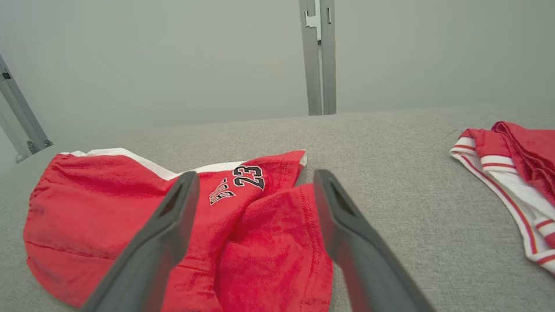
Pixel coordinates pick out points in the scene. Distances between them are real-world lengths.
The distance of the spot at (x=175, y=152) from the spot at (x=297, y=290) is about 0.300 m.
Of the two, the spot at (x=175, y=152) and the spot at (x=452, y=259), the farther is the spot at (x=175, y=152).
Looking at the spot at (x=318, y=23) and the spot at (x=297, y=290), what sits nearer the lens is the spot at (x=297, y=290).
